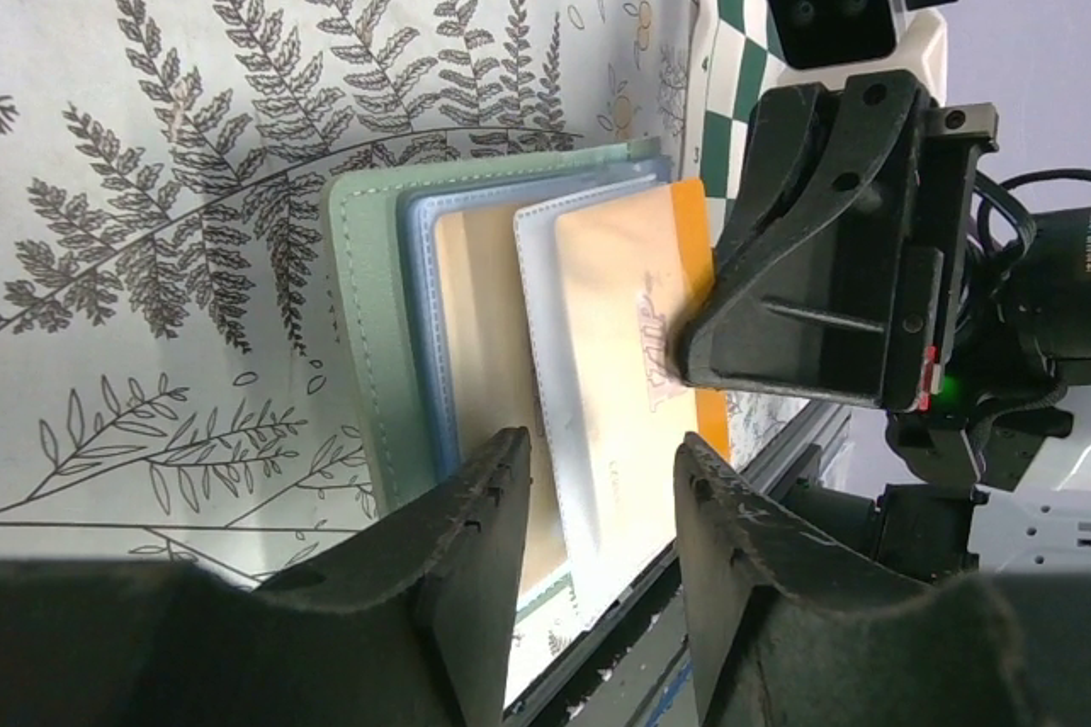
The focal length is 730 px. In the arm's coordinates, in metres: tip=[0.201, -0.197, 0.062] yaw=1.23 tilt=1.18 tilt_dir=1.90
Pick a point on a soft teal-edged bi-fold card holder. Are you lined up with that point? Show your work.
Soft teal-edged bi-fold card holder: at (369, 330)
Going straight down, the gripper lands at: (560, 438)
Error right in the picture ≈ -0.031 m
Error up in the picture ≈ 0.027 m
Picture right, in the arm's axes = (cos(yaw), sin(yaw)) = (cos(1.23), sin(1.23)) = (0.334, 0.942)
Picture up, in the arm's axes = (-sin(yaw), cos(yaw)) = (-0.942, 0.334)
Move = error right × picture right + error up × picture up = -0.031 × (0.334, 0.942) + 0.027 × (-0.942, 0.334) = (-0.036, -0.020) m
New position = tip + move = (0.201, -0.197) + (-0.036, -0.020) = (0.165, -0.217) m
Length of the move = √((-0.036)² + (-0.020)²) = 0.041 m
Lined up (within 0.02 m)? 0.041 ≥ 0.02, so no
